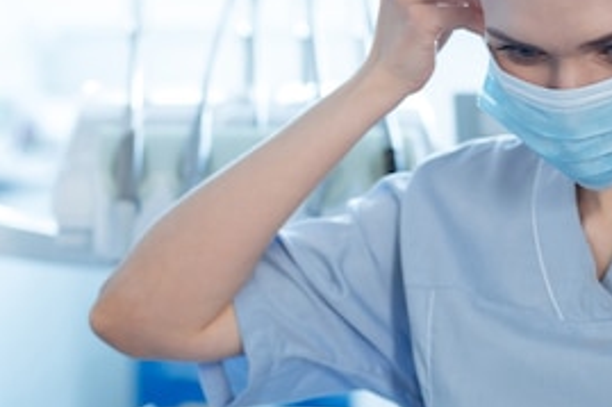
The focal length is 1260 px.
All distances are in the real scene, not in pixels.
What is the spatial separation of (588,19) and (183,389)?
1854 millimetres

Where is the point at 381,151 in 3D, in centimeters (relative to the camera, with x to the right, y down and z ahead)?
(8, -6, 141)

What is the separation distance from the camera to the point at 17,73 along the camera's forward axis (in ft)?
8.92

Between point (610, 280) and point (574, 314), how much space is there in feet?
0.13

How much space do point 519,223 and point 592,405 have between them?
0.59 feet

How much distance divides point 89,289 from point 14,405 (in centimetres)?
37

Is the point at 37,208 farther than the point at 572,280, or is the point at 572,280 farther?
the point at 37,208

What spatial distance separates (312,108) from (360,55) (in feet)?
2.03

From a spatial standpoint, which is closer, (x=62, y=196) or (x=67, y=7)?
(x=62, y=196)

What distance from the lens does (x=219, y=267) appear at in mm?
1077

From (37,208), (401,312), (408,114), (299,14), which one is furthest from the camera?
(37,208)

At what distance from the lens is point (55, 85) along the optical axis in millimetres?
2805

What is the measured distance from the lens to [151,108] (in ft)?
5.10

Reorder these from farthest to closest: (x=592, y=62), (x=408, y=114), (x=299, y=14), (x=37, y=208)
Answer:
(x=37, y=208)
(x=299, y=14)
(x=408, y=114)
(x=592, y=62)

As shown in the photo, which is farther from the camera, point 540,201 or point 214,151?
point 214,151

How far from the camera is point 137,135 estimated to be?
1516mm

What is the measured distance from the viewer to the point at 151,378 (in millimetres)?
2678

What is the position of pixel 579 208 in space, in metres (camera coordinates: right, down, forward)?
(0.23, 0.00, 1.06)

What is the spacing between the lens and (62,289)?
2798mm

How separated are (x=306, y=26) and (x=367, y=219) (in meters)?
0.52

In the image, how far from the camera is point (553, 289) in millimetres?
1010

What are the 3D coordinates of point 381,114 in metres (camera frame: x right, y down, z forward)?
(0.07, -0.08, 1.10)

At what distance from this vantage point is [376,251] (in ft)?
3.72
